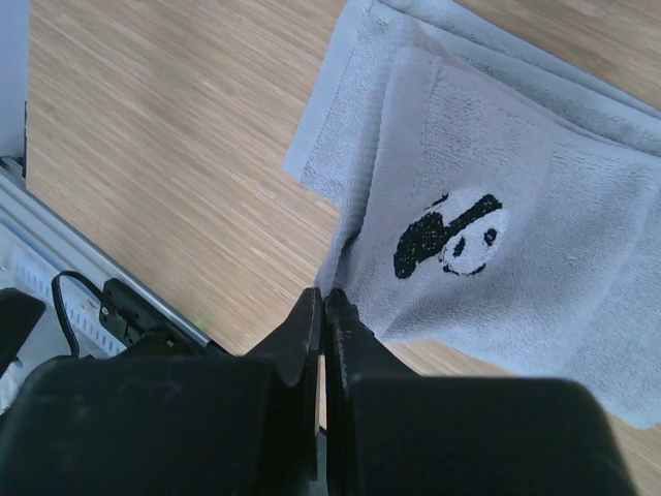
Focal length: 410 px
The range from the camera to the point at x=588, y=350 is 22.0 centimetres.
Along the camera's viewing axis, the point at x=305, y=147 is 27.5 centimetres out.
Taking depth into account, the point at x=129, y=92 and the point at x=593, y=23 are 32.0 centimetres apart.
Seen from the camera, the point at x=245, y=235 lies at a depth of 32.5 centimetres.
